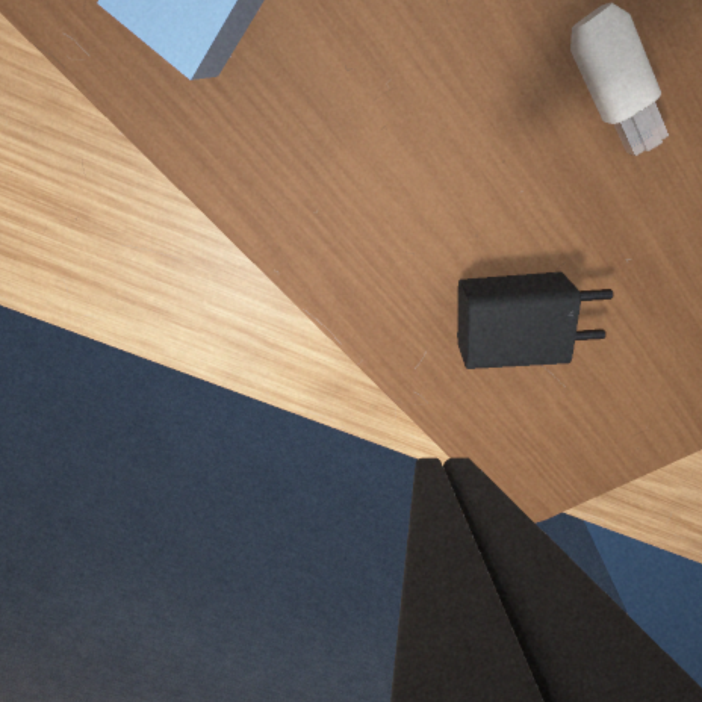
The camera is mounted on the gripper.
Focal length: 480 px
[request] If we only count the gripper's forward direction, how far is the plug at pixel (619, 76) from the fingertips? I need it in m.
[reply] roughly 0.094 meters
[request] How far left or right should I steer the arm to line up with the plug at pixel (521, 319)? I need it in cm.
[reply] right 5.7 centimeters
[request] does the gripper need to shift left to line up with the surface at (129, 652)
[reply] yes
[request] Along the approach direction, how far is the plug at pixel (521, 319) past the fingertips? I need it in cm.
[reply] roughly 10.0 centimeters
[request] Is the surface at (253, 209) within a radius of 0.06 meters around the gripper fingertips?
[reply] no
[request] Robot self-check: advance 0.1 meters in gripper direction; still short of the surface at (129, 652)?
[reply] yes
